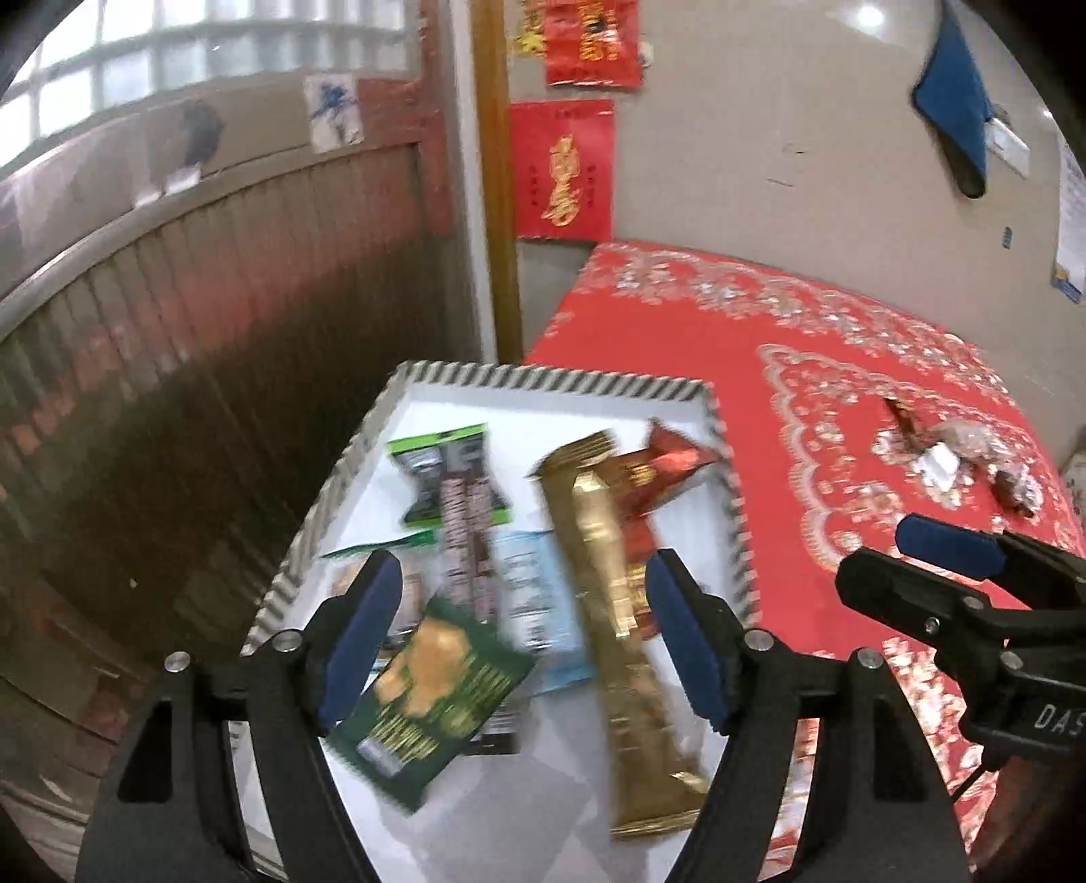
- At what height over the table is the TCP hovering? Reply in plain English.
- The tips are 0.088 m up.
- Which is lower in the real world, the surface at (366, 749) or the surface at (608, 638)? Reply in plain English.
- The surface at (366, 749) is lower.
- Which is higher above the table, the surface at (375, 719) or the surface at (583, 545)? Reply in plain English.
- The surface at (583, 545) is higher.
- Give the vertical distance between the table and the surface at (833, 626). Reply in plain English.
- Its height is 0.000 m.
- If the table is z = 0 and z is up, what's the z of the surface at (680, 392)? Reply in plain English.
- Its height is 0.032 m.
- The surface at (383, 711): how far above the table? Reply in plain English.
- It's 0.027 m up.
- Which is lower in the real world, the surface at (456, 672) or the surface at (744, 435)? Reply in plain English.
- It's the surface at (744, 435).
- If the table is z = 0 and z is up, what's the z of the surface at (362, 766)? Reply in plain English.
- It's 0.017 m up.
